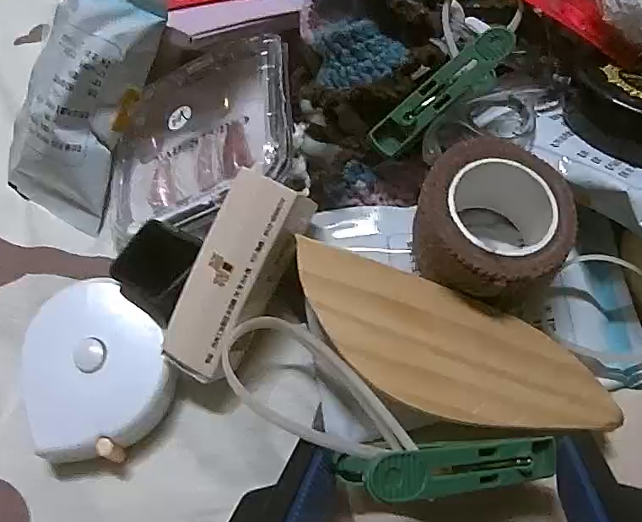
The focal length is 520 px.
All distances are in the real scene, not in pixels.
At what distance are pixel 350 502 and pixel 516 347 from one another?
0.180 feet

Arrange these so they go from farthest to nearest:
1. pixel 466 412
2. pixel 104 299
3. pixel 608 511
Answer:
pixel 104 299, pixel 466 412, pixel 608 511

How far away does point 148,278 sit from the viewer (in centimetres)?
14.0

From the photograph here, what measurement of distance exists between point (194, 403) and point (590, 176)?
122 mm

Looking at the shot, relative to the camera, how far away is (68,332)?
0.14 m

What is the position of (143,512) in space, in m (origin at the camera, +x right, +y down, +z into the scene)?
(-0.049, 0.062, 0.118)

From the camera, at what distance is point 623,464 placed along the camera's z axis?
113 millimetres

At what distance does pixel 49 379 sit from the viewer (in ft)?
0.43

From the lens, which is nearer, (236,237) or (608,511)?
(608,511)

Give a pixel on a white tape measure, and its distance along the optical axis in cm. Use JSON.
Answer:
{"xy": [96, 374], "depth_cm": 13.1}

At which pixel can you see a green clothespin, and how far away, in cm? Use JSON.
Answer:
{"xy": [455, 470], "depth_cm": 10.1}

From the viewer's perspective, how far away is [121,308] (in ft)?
0.46

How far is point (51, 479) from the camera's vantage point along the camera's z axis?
0.12 meters

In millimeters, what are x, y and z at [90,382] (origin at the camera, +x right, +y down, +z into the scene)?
(-64, 30, 130)

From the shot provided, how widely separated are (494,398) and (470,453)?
0.046 ft

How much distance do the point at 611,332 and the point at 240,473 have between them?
10.7 cm

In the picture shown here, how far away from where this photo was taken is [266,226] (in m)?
0.12

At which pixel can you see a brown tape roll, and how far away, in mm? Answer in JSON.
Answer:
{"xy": [496, 223], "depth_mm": 127}

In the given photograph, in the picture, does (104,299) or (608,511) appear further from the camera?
(104,299)

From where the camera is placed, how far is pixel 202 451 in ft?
0.41
